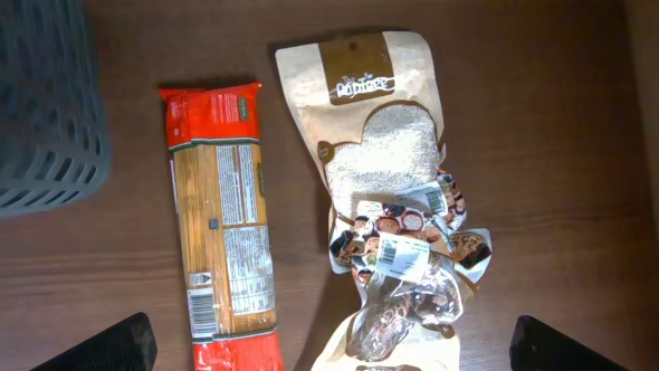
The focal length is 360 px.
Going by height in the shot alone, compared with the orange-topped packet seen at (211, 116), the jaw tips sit lower.
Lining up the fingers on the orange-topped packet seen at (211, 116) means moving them 11.7 centimeters left and 0.1 centimeters up.
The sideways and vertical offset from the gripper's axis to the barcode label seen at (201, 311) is 12.2 centimeters left and 15.8 centimeters down.
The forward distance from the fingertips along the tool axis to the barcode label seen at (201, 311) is 18.5 centimeters.
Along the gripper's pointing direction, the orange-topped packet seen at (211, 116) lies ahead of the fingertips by 26.9 centimeters.
